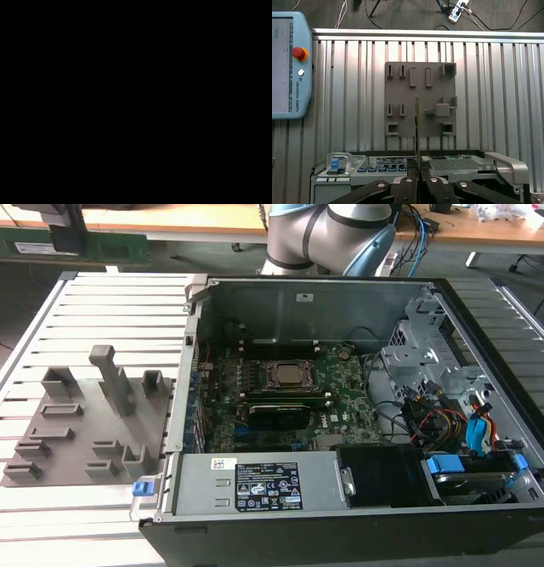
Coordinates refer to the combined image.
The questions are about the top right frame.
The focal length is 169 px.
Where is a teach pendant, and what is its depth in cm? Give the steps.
Location: (289, 63)
Edge pixels: (292, 12), (292, 118)
Apparent size = 118 - 12 = 106 px
Physical size ≈ 29.0 cm
Depth = focal length × physical size / apparent size = 169 × 29.0 / 106 = 46.2 cm
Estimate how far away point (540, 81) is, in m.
0.52
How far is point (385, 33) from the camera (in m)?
0.51
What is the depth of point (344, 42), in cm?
50.0
